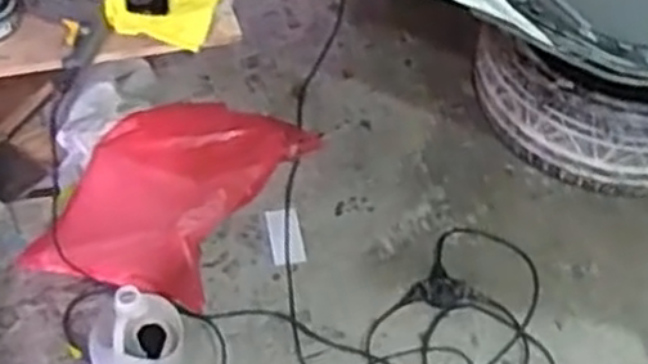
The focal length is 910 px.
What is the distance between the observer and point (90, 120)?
1.976 meters

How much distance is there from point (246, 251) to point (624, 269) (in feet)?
2.534

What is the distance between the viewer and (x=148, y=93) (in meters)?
2.079

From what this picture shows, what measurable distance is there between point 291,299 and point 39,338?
471mm

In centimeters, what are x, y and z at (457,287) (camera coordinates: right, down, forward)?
(26.0, 20.6, 176.8)

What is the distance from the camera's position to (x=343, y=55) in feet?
7.195

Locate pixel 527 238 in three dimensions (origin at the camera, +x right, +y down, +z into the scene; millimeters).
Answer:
(428, 119, 1888)

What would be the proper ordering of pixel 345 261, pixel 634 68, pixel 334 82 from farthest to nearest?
pixel 334 82 > pixel 345 261 > pixel 634 68

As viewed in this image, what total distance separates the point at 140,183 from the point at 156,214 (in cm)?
9.6

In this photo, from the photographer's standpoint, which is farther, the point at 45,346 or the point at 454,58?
the point at 454,58

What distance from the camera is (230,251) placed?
1852 mm

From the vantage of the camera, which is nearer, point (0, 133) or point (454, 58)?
point (0, 133)

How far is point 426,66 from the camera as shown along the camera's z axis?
2.187 m

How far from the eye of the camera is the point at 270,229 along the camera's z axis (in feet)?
6.135

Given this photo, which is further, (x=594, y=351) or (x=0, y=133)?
(x=0, y=133)

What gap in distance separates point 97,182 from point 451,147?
0.763m

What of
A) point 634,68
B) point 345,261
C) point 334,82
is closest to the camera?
point 634,68

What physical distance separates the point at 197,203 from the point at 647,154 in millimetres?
914

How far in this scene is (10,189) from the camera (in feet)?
6.274

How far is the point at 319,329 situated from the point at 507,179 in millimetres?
550

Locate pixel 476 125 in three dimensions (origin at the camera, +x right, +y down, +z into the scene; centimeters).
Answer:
(35.3, -13.1, 208.7)

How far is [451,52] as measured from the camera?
2.220 meters

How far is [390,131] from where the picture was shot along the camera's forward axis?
6.760 ft
